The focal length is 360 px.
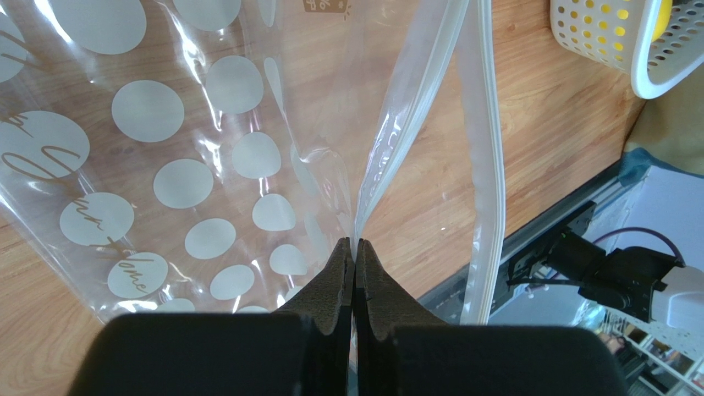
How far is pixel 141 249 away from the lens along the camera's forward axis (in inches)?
7.70

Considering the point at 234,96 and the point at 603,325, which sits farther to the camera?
the point at 603,325

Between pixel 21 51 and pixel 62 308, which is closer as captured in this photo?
pixel 21 51

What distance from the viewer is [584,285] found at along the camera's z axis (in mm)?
480

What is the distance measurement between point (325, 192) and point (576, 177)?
418 mm

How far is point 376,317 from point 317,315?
12mm

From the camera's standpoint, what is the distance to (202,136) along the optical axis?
185 mm

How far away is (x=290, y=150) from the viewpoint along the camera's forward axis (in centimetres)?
21.8

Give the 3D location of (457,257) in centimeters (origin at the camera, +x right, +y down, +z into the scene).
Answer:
(11.5, 6.4, 41.0)

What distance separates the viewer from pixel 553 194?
18.84 inches

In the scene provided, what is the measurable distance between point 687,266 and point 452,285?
280 mm

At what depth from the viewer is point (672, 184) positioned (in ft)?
2.105

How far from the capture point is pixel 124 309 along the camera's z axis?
0.206 m

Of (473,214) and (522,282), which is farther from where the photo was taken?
(522,282)

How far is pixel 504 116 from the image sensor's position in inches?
12.92

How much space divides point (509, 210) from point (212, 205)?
1.129 feet

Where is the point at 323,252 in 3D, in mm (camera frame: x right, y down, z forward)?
(-25, 38, 271)
